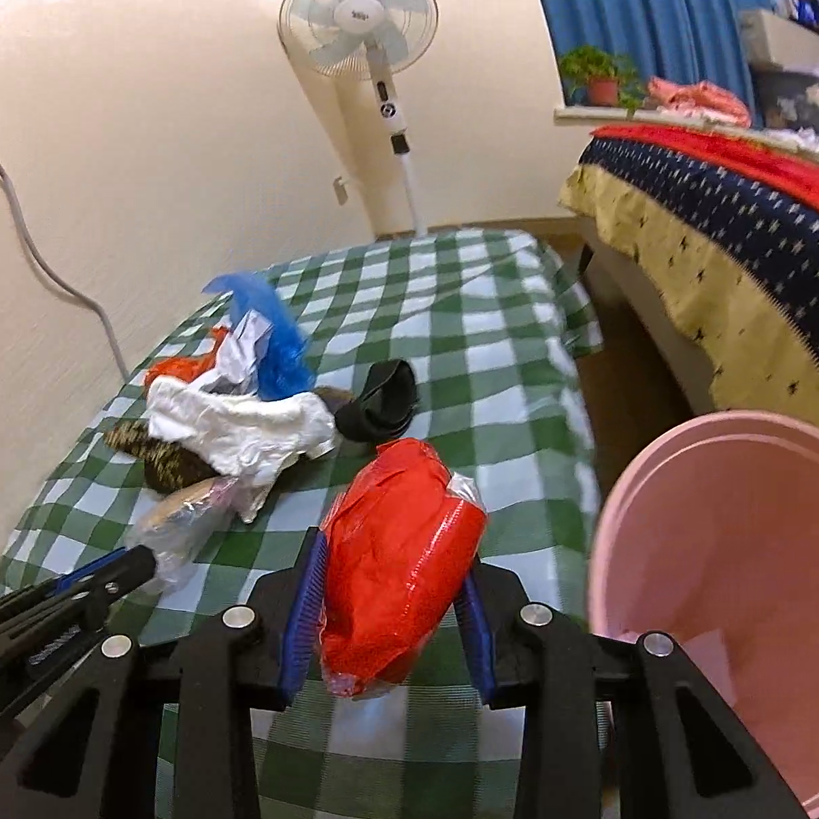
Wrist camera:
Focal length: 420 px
Of the crumpled red plastic bag and the black wad, the shallower in depth is the crumpled red plastic bag.
The 3D distance between the crumpled red plastic bag at (x=400, y=535) and the black wad at (x=383, y=398) comes to 6 inches.
